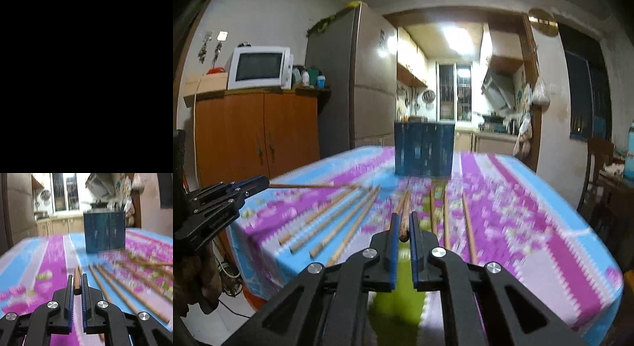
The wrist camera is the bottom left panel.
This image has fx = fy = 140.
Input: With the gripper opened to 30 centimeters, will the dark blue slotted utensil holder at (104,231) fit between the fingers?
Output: yes
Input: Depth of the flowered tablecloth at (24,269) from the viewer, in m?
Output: About 0.366 meters.
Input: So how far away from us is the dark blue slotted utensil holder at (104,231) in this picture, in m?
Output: The depth is 0.430 meters.
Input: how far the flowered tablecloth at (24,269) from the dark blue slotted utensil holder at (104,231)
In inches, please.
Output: My estimate is 10.8 inches.
